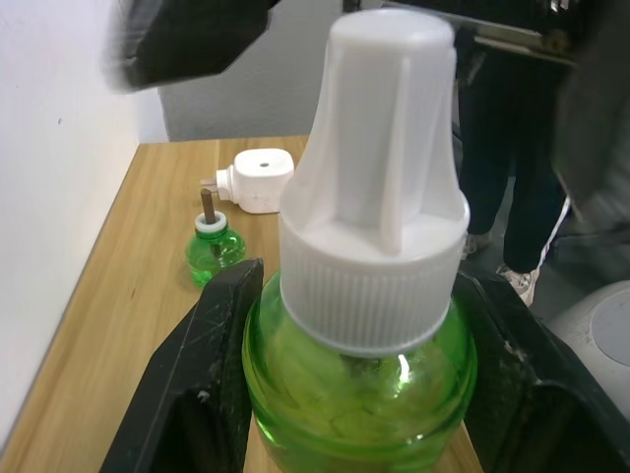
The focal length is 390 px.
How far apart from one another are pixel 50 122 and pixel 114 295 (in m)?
0.128

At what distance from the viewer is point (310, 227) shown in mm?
56

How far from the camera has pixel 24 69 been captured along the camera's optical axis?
245 millimetres

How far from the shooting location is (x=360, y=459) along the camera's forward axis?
2.40 inches

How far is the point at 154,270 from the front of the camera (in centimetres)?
29.7

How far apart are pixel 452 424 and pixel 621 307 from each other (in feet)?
1.002

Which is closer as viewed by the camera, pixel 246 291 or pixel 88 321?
pixel 246 291

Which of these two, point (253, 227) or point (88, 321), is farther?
point (253, 227)

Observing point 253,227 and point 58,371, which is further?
point 253,227

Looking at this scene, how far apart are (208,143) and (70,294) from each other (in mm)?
273

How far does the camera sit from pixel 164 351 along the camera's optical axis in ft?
0.202

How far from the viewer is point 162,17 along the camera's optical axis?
0.225 feet

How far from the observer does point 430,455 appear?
0.065 meters

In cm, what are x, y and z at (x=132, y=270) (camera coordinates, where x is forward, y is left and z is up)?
(29.6, 13.6, -2.9)

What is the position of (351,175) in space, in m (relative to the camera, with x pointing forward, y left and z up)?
(0.054, -0.006, 0.008)

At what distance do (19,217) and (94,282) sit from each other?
0.252ft

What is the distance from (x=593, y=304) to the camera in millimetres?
304

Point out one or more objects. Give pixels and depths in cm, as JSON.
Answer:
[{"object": "heater", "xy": [254, 179], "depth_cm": 35.0}, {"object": "bottle", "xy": [358, 365], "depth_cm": 6.0}]
